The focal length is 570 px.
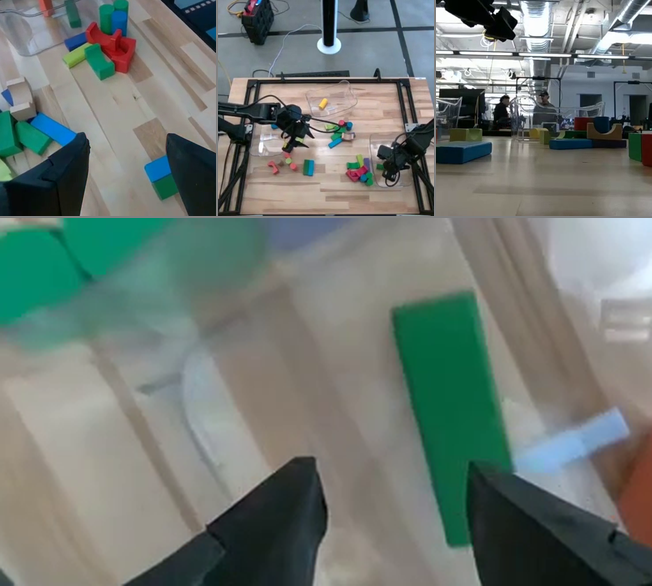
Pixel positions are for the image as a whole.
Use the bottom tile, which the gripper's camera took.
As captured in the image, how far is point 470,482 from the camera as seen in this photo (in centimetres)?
10.2

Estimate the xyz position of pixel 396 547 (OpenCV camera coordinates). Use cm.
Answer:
(2.5, 5.1, 19.9)

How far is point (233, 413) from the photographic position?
20.2cm

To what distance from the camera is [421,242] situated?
0.549ft

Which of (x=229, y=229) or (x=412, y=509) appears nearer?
(x=229, y=229)

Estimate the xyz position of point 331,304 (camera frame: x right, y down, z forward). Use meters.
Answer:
(0.002, -0.031, 0.181)

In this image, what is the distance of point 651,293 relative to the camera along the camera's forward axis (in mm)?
154

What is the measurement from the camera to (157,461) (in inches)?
8.54

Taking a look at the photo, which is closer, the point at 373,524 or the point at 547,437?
the point at 547,437

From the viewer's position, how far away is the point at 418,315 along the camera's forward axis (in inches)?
6.47

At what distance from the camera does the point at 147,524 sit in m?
0.227

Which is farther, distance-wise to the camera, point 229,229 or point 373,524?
point 373,524

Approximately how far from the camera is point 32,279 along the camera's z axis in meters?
0.138

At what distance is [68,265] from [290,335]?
73 mm

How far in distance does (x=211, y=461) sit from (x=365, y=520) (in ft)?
0.196

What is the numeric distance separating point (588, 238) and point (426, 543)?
0.109 metres

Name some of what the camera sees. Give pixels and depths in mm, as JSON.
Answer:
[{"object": "green bar", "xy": [453, 416], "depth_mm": 168}]

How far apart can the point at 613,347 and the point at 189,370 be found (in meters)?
0.137
